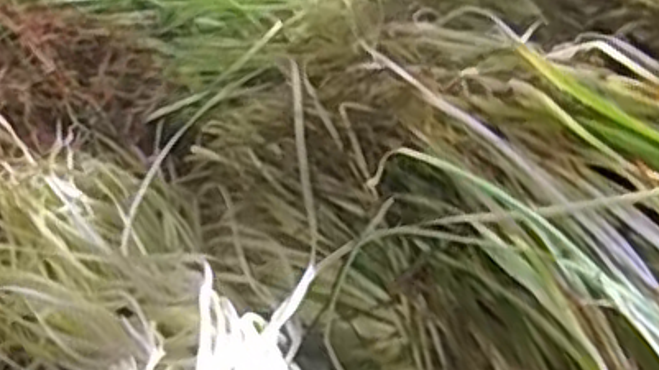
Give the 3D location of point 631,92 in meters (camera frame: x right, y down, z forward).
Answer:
(0.175, -0.053, 0.586)

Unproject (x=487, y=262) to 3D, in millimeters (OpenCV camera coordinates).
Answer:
(87, 44, 553)

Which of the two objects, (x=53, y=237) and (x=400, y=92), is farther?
(x=53, y=237)

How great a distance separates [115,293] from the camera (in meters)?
0.671

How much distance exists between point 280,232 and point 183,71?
0.848ft

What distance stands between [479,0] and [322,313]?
0.854ft

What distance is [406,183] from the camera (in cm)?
61.3

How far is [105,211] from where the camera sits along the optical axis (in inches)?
30.38

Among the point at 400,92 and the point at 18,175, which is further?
the point at 18,175

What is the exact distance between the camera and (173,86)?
84.6 cm

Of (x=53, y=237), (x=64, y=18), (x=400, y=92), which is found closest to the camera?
(x=400, y=92)

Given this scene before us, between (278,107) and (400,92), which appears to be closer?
(400,92)

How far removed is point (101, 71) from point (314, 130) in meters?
0.233

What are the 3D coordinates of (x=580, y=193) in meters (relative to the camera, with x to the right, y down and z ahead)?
(0.141, 0.005, 0.563)

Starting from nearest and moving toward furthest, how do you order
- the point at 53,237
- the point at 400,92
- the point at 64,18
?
1. the point at 400,92
2. the point at 53,237
3. the point at 64,18

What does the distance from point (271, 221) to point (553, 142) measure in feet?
0.647

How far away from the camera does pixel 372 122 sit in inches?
25.16

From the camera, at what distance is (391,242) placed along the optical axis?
592 millimetres

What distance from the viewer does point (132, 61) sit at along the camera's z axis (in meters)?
0.846

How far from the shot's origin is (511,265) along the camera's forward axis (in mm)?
538

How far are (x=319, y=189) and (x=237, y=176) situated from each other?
0.091m

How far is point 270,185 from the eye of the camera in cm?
69.7

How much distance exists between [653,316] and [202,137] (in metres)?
0.405
